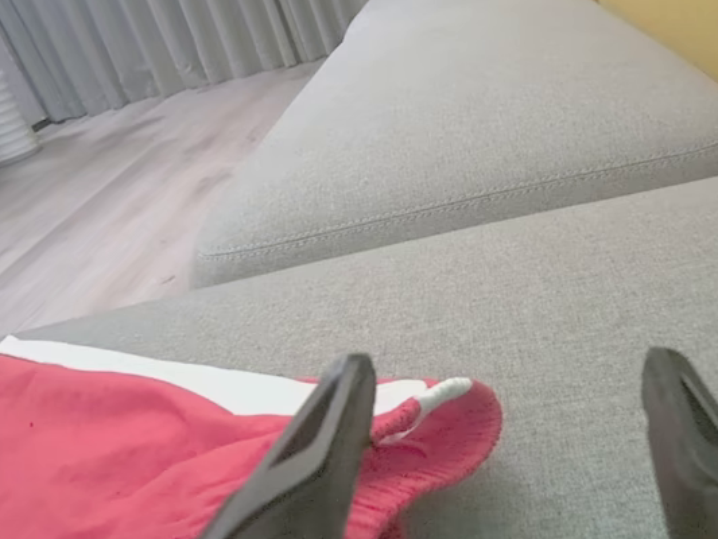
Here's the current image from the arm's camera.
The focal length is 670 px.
From the camera's point of view, is the point at (517, 247) more than 20cm away? True or false? True.
What's the depth of the point at (449, 407) in this frame? 19.7cm.
From where this photo was taken, how far away is the point at (317, 165)? 67.1cm.
Check whether the distance from the camera to the point at (666, 404) exceeds 20cm. True or false? False.
